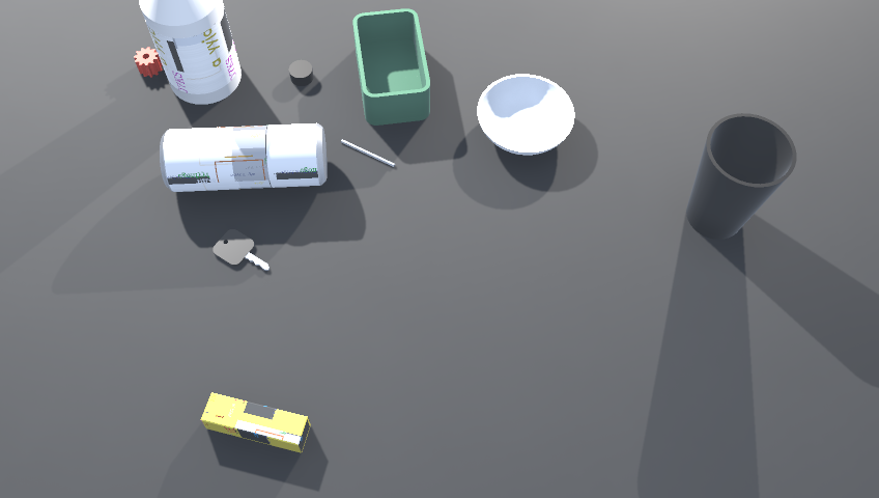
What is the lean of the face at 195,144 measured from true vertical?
83°.
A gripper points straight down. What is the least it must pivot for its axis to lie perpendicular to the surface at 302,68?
0°.
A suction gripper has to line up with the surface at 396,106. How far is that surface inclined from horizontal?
90°.
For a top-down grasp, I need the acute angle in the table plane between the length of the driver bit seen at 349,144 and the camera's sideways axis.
28°.
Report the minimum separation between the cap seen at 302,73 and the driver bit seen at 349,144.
7.2 cm.
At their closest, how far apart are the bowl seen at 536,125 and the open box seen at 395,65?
4.3 cm.
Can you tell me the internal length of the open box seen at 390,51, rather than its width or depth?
9.1 cm.
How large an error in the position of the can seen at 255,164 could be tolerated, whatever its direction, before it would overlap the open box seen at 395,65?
4.7 cm.
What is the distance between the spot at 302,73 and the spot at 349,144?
8.8 cm.
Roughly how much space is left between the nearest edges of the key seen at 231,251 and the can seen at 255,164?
3.5 cm.
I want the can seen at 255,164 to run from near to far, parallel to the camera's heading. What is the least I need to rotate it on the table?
84°.
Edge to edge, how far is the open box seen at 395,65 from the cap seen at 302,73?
4.2 cm.
